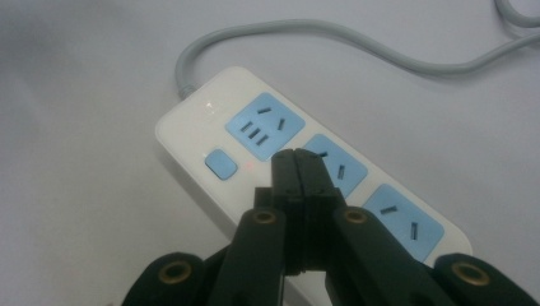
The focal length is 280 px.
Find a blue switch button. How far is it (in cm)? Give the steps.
Position in the image: (219, 162)
Edge pixels: (213, 172), (228, 157)
Size in the image = sqrt((228 - 213)^2 + (172 - 157)^2) = 21 px
Actual size ≈ 1.1 cm
Depth = focal length * actual size / size in the image = 280 * 1.1 / 21 = 14.7 cm
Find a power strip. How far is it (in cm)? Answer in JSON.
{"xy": [237, 123], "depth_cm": 15.7}
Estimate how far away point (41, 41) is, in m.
0.24
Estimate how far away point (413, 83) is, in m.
0.20
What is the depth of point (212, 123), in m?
0.16
